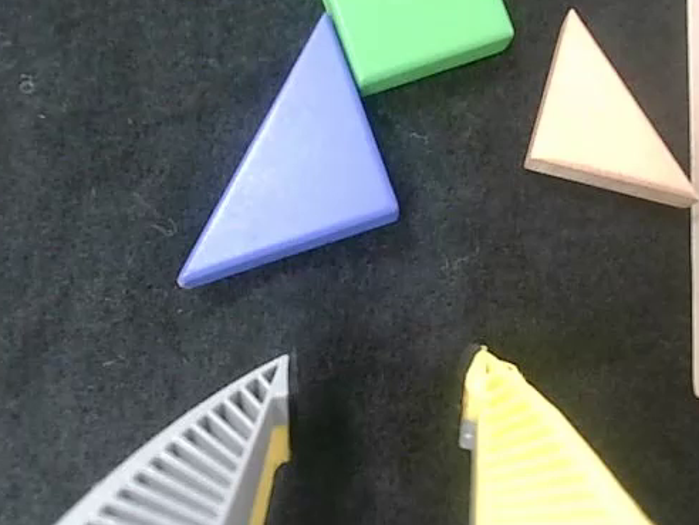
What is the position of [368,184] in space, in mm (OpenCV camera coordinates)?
(4, -16, 133)

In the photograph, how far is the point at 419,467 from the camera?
134 mm

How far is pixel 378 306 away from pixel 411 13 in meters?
0.063

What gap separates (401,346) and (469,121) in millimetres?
52

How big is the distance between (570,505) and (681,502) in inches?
2.38

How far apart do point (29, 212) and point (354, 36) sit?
0.269ft

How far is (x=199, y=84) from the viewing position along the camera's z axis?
0.484 ft

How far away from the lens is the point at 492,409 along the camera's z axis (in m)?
0.111

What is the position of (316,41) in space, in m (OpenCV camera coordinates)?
(-0.007, -0.047, 0.138)

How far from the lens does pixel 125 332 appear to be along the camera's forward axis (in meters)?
0.139

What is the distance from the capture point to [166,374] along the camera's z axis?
13.8 centimetres

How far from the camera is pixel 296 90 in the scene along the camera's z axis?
0.447 feet

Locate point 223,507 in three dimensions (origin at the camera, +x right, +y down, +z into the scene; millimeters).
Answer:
(-17, 33, 87)

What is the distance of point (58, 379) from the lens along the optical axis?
0.138m

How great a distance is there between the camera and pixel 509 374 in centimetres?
12.0

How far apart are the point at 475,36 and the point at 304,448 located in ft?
0.309

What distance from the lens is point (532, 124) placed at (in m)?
0.144

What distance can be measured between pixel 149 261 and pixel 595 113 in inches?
3.94
